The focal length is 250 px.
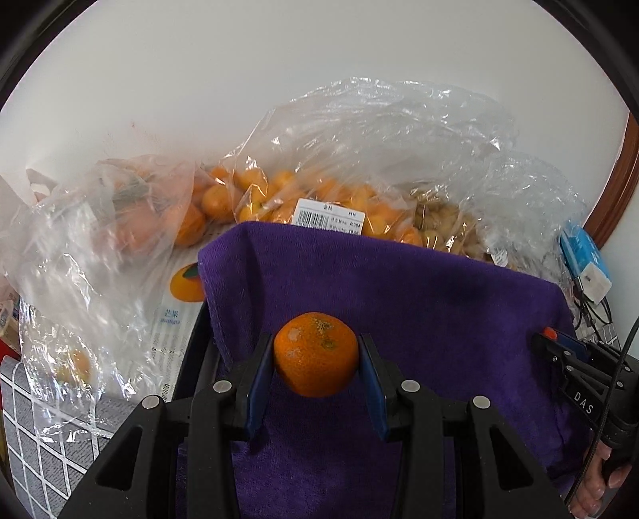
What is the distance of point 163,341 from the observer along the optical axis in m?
0.141

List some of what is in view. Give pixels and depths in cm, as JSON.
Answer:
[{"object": "purple towel", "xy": [399, 304], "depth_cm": 17.5}, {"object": "white barcode label", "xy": [330, 218], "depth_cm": 18.9}, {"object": "mandarin orange", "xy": [316, 353], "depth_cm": 9.7}]

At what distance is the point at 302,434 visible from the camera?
11.7 cm

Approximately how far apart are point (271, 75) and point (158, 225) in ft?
0.601

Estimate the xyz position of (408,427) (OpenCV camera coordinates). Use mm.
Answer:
(27, 45, 59)

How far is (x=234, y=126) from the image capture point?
223mm

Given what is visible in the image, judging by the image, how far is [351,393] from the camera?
0.440ft

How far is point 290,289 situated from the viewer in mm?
171

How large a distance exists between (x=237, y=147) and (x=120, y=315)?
8.34 inches

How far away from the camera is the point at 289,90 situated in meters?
0.197

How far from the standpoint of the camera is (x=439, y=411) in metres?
0.059

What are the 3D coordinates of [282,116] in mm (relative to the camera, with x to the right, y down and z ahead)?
(-28, -133, 170)

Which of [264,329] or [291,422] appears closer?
[291,422]

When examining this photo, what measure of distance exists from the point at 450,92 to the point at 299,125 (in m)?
0.179

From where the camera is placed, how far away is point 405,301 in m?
0.176

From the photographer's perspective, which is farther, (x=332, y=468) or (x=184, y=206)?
(x=184, y=206)

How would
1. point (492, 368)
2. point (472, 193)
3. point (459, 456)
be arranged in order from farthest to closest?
point (472, 193) > point (492, 368) > point (459, 456)

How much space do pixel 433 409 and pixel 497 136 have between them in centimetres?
30.3
